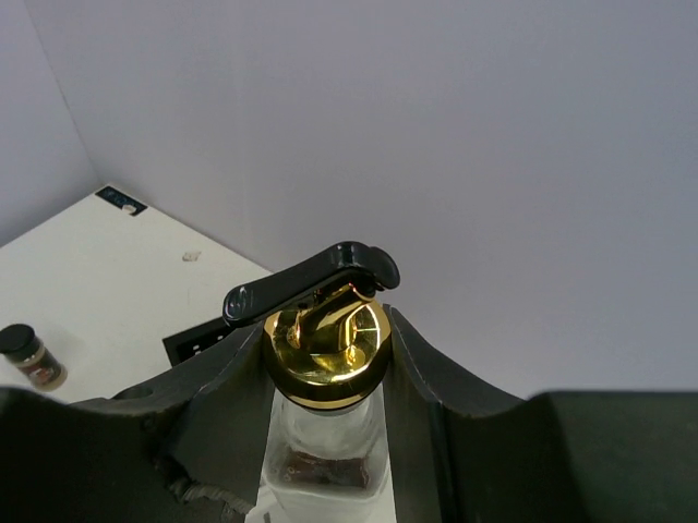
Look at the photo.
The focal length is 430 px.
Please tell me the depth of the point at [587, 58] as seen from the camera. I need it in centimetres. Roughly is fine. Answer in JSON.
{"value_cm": 33}
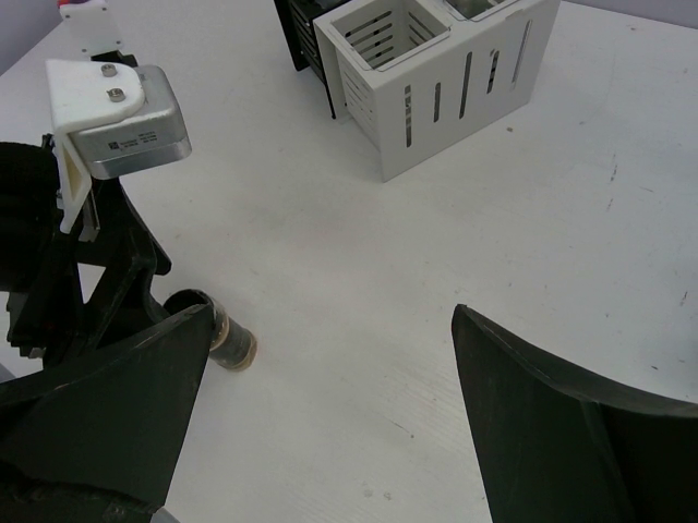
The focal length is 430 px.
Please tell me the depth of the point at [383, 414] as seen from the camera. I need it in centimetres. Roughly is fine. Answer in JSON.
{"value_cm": 35}
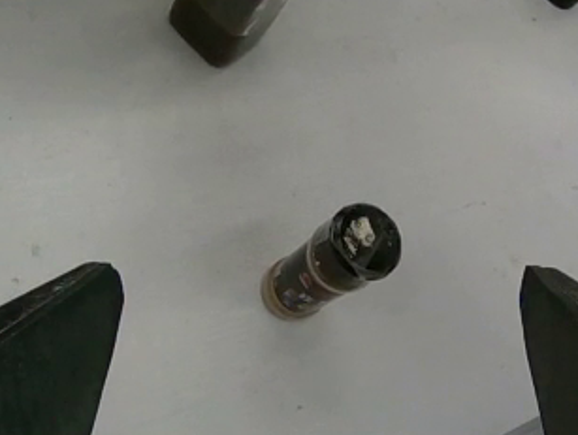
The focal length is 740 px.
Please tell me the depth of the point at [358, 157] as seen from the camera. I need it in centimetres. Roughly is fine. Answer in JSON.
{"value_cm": 52}
